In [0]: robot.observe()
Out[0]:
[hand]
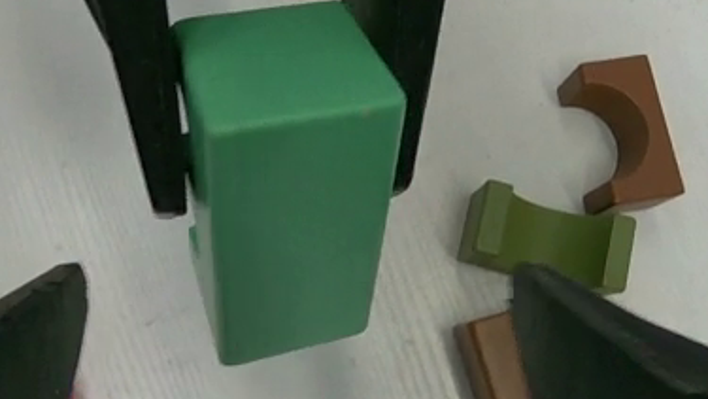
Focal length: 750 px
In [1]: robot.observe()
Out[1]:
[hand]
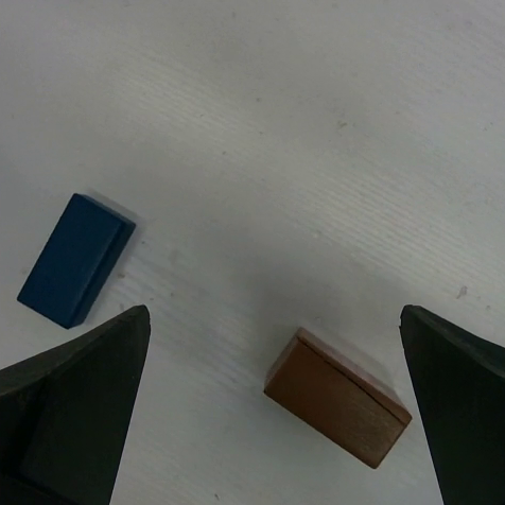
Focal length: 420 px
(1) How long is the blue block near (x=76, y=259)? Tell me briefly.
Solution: 5.9 cm, roughly.
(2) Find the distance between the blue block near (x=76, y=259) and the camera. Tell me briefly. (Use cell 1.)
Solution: That's 19.5 cm.
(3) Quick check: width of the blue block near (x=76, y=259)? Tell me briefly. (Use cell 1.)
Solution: Something like 3.2 cm.
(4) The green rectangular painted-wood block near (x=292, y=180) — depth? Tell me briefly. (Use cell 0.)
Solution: The depth is 12.5 cm.
